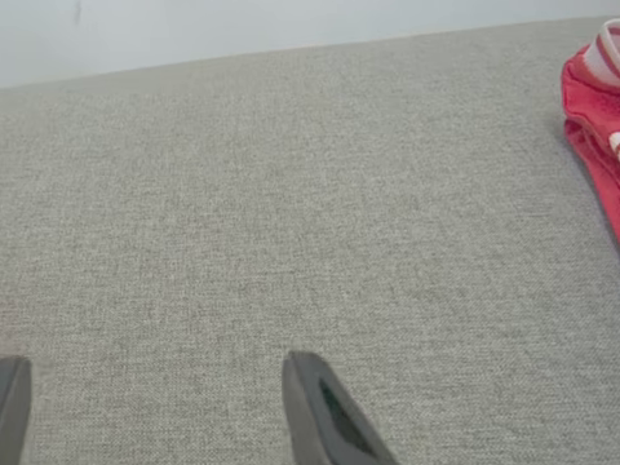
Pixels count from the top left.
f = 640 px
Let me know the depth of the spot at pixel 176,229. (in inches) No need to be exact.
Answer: 9 in
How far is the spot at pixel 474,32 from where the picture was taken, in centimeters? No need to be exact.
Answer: 43 cm
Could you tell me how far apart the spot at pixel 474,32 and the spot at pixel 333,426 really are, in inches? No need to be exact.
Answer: 15 in
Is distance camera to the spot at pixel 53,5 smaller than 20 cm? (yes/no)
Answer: no
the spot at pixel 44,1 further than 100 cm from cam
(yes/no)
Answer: no
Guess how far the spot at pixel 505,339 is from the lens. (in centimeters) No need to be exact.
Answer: 20 cm
